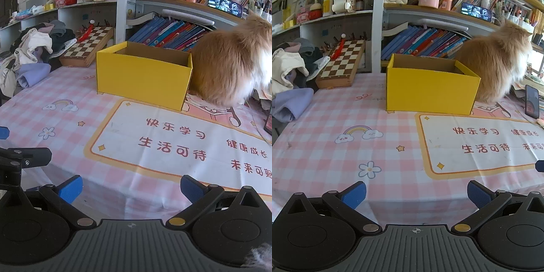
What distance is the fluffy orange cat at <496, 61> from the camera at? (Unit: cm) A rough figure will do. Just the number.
45
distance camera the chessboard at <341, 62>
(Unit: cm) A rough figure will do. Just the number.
53
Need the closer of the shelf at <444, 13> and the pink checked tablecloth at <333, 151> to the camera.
pink checked tablecloth
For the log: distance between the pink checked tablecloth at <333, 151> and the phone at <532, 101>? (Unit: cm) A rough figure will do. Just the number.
74
